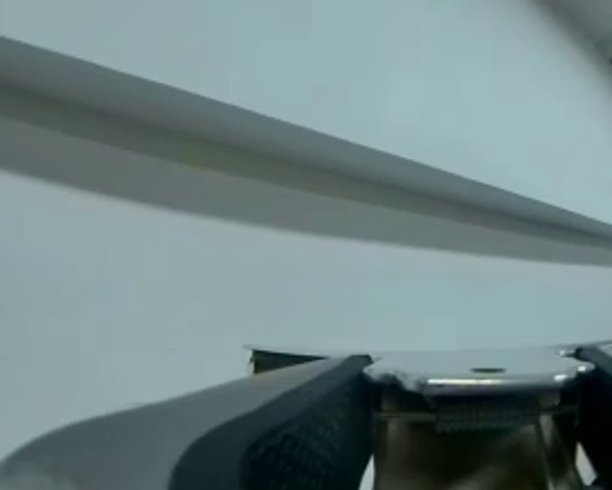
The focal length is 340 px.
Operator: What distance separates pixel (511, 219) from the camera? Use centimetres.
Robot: about 102.2 centimeters
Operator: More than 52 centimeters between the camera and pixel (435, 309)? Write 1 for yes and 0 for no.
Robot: 1
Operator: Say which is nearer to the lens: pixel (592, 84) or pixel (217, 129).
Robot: pixel (217, 129)
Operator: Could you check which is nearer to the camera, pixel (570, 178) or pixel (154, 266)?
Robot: pixel (154, 266)
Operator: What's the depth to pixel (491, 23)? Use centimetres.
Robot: about 98.7 centimeters
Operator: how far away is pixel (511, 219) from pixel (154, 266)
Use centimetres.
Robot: about 103.7 centimeters
